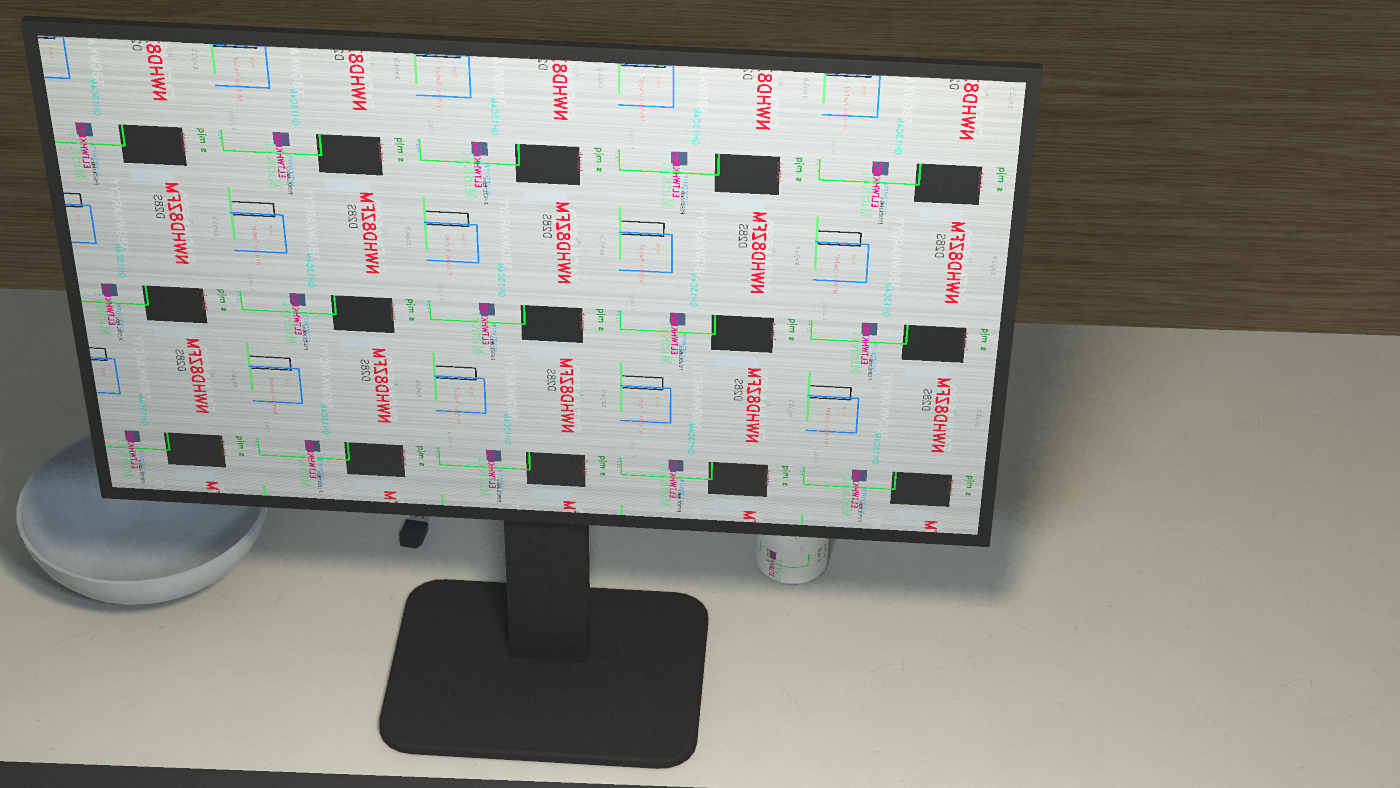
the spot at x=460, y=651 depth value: 1.85 m
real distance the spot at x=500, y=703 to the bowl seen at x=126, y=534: 0.34 m
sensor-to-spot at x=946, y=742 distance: 1.80 m
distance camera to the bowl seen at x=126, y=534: 1.95 m
